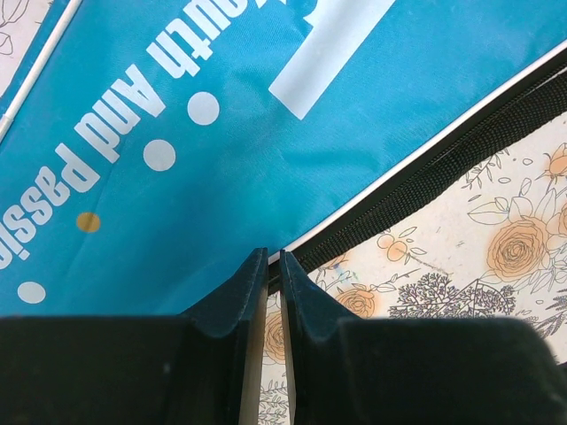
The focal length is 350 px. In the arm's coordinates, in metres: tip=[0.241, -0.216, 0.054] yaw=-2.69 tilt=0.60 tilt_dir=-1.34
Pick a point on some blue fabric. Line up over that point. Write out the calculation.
Blue fabric: pixel (257, 177)
Spot straight below the gripper: (267, 241)
Error right in the image: about -0.005 m
Error up in the image: about 0.031 m
Image right, in the arm's axes = (cos(yaw), sin(yaw)) = (cos(-2.69), sin(-2.69)) = (-0.900, -0.436)
Image up, in the arm's axes = (-sin(yaw), cos(yaw)) = (0.436, -0.900)
Move = error right * image right + error up * image up = -0.005 * (-0.900, -0.436) + 0.031 * (0.436, -0.900) = (0.018, -0.026) m
Target = tip + move = (0.241, -0.216) + (0.018, -0.026) = (0.259, -0.242) m
Length of the move = sqrt(0.018^2 + (-0.026)^2) = 0.032 m
Lined up before moving (within 0.02 m)? 0.032 >= 0.02, so no
